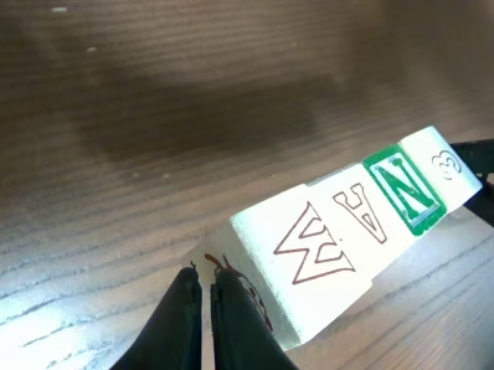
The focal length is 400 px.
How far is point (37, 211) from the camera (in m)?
0.143
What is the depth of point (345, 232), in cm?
10.4
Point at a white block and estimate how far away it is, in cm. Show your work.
Pixel: (355, 206)
Endpoints: (329, 176), (392, 261)
Apparent span = sqrt((392 - 329)^2 + (261 - 176)^2) = 106 px
Actual span ≈ 2.7 cm
Distance from the camera = focal length * actual span / apparent span = 400 * 2.7 / 106 = 10.2 cm
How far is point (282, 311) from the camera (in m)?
0.085
